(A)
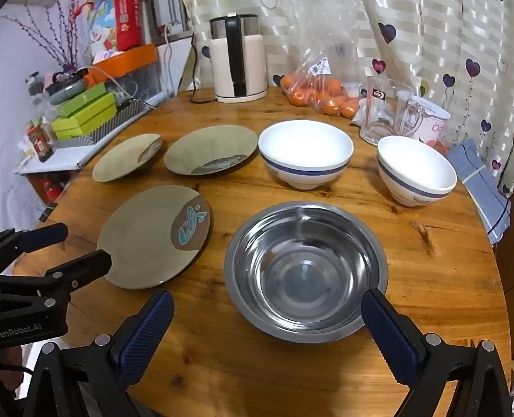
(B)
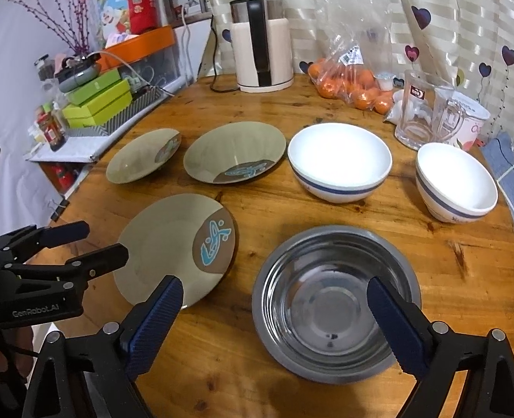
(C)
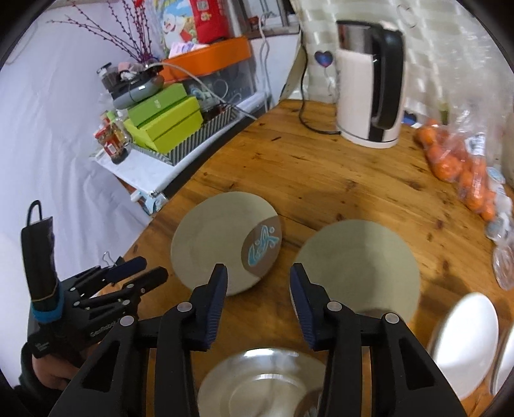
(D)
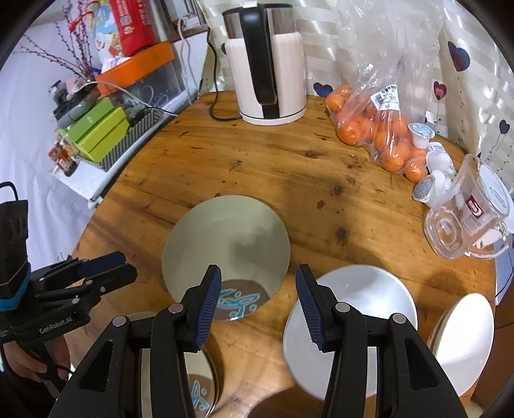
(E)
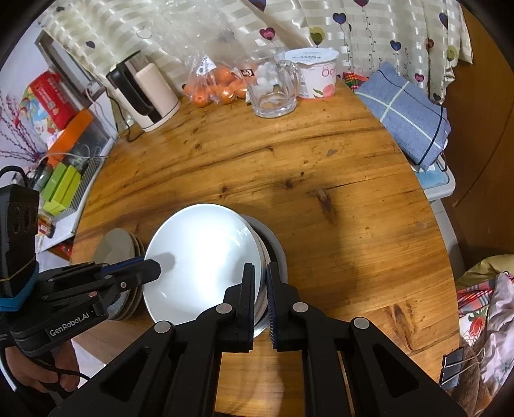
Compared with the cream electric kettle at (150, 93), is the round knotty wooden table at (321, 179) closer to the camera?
yes
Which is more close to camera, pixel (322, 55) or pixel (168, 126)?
pixel (322, 55)
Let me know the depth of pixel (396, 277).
15.2 cm
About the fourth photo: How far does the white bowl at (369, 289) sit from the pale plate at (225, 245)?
15.9 cm
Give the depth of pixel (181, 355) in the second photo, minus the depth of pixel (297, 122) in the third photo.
-23.1 cm
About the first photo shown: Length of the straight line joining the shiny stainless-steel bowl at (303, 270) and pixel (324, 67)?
44.5 cm
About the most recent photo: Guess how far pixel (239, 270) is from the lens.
16.2 cm
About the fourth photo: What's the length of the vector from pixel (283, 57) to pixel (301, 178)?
19.9 cm
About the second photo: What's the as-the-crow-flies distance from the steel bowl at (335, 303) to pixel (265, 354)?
7.4 cm
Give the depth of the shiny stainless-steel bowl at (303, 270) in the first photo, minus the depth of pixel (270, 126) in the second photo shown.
-15.5 cm
